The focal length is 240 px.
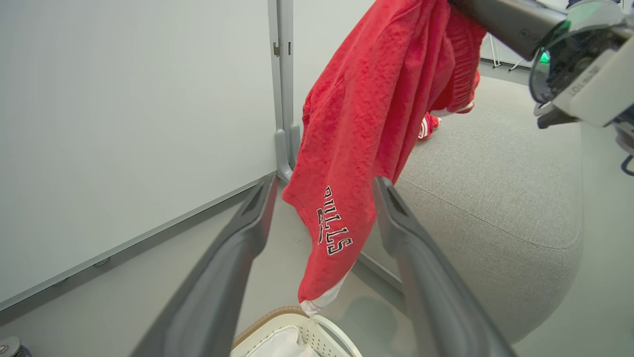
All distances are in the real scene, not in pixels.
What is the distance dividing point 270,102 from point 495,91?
0.792m

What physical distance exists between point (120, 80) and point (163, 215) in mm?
373

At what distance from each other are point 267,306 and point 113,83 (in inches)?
23.84

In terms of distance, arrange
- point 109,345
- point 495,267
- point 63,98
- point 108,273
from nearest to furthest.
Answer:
point 495,267
point 63,98
point 109,345
point 108,273

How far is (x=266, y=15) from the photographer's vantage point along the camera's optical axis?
625 mm

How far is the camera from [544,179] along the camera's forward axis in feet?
1.394

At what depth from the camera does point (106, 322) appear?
53.7 cm

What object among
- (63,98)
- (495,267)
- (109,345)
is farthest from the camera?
(109,345)

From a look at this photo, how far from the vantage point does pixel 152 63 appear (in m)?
0.506

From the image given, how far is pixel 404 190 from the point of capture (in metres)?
0.466

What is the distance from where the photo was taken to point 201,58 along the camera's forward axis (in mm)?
569

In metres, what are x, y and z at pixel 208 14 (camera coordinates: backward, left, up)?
(-0.534, 0.251, 0.403)

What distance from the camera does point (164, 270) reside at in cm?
65.6

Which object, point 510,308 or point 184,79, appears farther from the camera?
point 184,79

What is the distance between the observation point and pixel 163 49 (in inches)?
19.92

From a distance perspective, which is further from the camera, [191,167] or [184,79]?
[191,167]

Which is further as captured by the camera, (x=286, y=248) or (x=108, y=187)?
(x=286, y=248)

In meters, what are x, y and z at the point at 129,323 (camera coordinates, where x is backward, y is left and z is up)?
(-0.540, 0.445, -0.317)

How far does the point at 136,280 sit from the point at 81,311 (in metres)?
0.132

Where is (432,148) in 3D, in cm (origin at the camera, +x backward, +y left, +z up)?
(-50.7, -24.3, 8.6)

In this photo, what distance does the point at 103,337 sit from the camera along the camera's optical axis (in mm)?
511

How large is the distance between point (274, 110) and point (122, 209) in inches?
20.31

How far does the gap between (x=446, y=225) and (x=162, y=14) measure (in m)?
0.701
